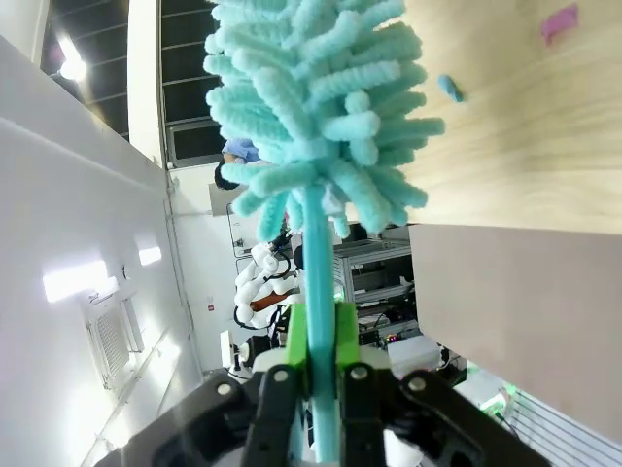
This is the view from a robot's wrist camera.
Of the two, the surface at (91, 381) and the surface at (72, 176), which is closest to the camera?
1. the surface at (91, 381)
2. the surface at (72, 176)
1
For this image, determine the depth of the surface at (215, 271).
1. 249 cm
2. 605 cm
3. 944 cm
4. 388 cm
2
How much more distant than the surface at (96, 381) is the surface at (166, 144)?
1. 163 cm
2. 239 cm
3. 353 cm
3
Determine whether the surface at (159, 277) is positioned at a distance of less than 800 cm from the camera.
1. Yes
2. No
1
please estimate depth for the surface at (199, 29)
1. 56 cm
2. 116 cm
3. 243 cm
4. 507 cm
4
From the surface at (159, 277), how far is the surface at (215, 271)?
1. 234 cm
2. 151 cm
2
